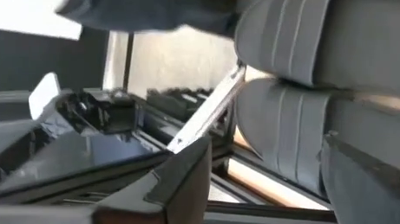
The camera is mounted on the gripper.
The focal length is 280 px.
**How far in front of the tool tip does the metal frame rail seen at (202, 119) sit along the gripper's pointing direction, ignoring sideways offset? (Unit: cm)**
23.5 centimetres

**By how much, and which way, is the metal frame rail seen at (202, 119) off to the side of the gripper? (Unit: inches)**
left by 2.2 inches

